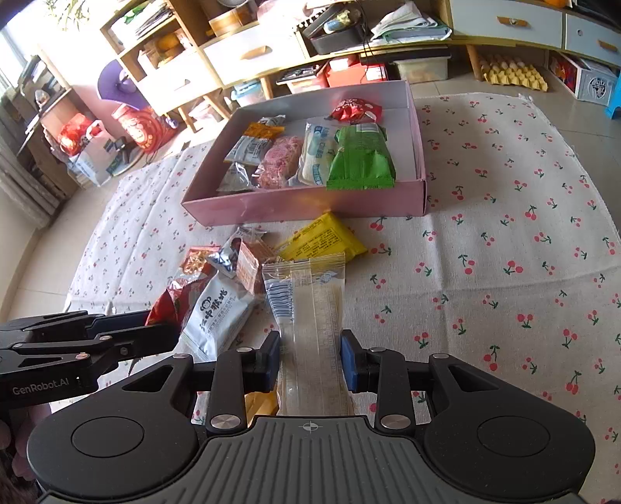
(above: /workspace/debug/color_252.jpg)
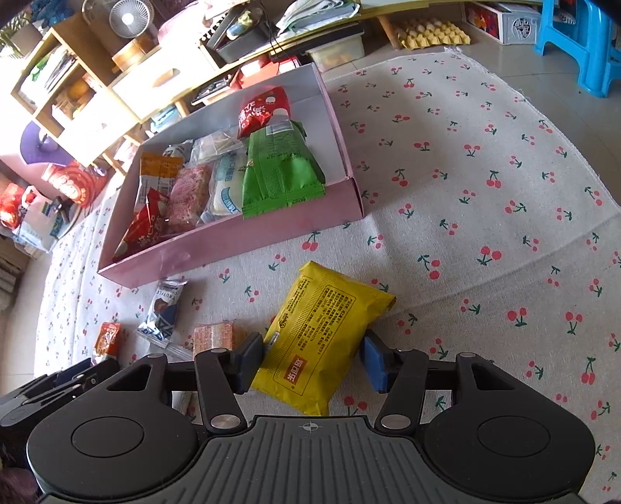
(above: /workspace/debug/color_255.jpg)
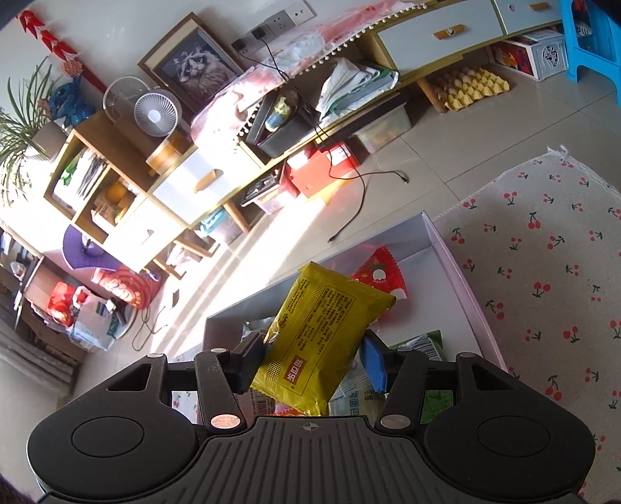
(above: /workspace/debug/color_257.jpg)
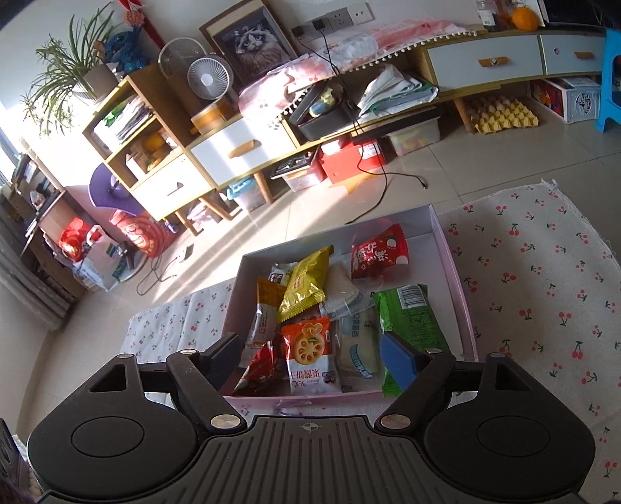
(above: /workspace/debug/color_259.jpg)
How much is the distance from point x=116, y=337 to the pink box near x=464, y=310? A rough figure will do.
155 centimetres
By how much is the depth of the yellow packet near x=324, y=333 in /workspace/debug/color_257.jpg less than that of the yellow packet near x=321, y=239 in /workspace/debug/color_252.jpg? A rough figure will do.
11 centimetres
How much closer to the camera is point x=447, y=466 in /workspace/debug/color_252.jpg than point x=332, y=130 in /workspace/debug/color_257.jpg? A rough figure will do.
80 centimetres
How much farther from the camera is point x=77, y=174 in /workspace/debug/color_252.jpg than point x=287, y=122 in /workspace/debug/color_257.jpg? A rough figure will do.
68 centimetres
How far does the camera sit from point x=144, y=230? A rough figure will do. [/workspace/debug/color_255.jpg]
23 centimetres
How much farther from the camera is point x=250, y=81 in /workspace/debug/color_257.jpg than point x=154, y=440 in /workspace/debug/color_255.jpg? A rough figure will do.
69 centimetres
